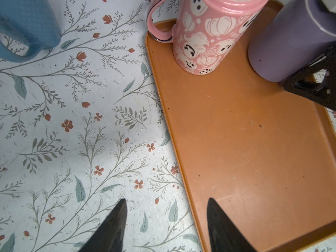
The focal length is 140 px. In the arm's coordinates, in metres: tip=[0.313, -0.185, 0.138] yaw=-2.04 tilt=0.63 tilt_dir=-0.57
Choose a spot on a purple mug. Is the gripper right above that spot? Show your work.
Purple mug: at (291, 43)
Going straight down, the gripper lands at: (159, 175)
Offset right in the picture ≈ 0.167 m
Offset up in the picture ≈ 0.160 m
Picture right, in the arm's axes = (cos(yaw), sin(yaw)) = (cos(-2.04), sin(-2.04)) = (-0.452, -0.892)
Picture up, in the arm's axes = (-sin(yaw), cos(yaw)) = (0.892, -0.452)
Move = offset right · picture right + offset up · picture up = 0.167 · (-0.452, -0.892) + 0.160 · (0.892, -0.452) = (0.067, -0.221) m
New position = tip + move = (0.313, -0.185) + (0.067, -0.221) = (0.380, -0.406) m
Distance to move = √(0.067² + (-0.221)²) = 0.231 m
Lined up (within 0.02 m)? 0.231 ≥ 0.02, so no
